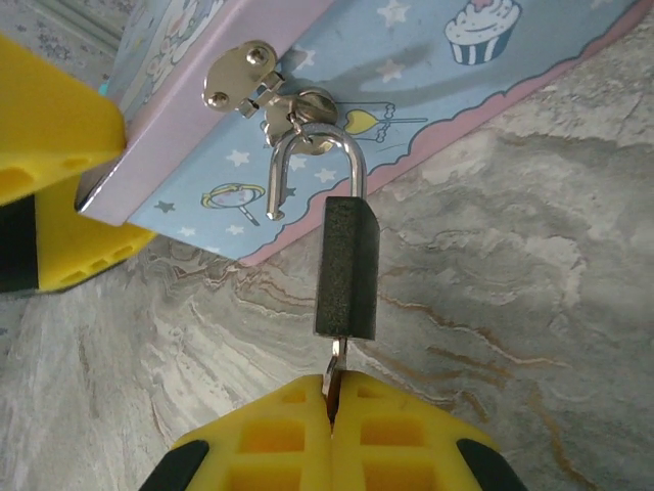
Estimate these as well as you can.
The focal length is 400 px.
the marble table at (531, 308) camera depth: 9.4 centimeters.
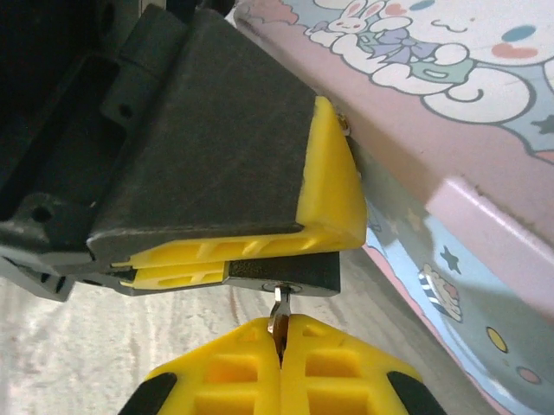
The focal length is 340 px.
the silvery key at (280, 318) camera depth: 8.6 centimeters.
